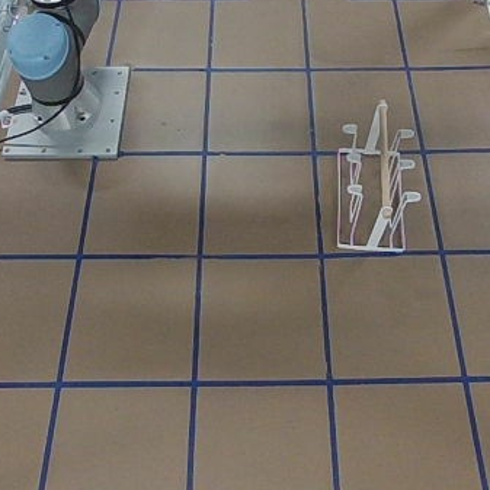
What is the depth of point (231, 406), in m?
0.926
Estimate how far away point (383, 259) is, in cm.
105.7
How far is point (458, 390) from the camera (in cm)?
93.4
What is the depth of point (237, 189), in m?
1.137
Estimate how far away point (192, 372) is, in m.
0.954
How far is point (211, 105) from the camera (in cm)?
124.6
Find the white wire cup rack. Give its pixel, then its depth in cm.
(370, 195), 111.8 cm
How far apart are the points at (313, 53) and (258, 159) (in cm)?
33.3
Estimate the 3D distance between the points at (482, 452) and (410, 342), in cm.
20.2
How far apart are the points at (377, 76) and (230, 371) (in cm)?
75.5
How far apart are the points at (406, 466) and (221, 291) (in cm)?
43.0
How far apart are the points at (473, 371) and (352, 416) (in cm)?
23.1
